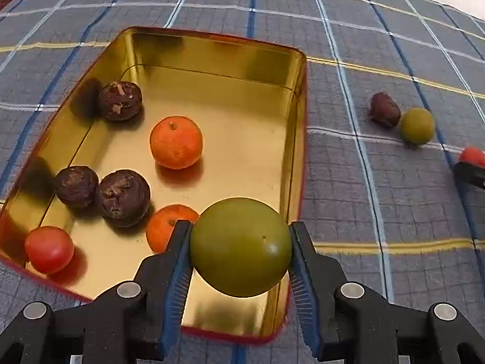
### If the image were rotated 180 degrees, which side of the yellow-green fruit at 241,241 would the dark brown fruit at 123,189 be on, left or right? Format: JSON
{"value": "right"}

### If the camera's view of one object were obstructed by the other after lining them up, which would be doing the obstructing, the yellow-green fruit at 241,241 or the dark brown fruit at 123,189? Format: JSON
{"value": "the yellow-green fruit"}

### With view-space z negative in front of the camera, would the red fruit at 49,245 or the yellow-green fruit at 241,241 have a z of greater magnitude? Answer the yellow-green fruit at 241,241 or the red fruit at 49,245. Format: JSON
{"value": "the red fruit"}

### Turning the picture 90 degrees clockwise into portrait, which half would hold the dark brown fruit at 123,189, the top or bottom? Format: JSON
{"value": "top"}

### If this shot were printed on clear film and looked at from the back, would the red fruit at 49,245 appear on the left or right of the yellow-green fruit at 241,241? Format: JSON
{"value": "right"}

